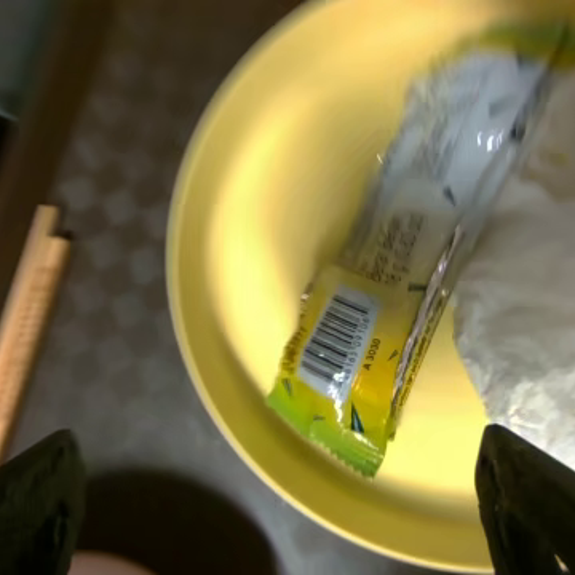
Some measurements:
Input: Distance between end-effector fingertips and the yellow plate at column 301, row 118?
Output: 12.6 cm
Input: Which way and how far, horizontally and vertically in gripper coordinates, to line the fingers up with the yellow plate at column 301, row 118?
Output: 1.0 cm right; 4.9 cm up
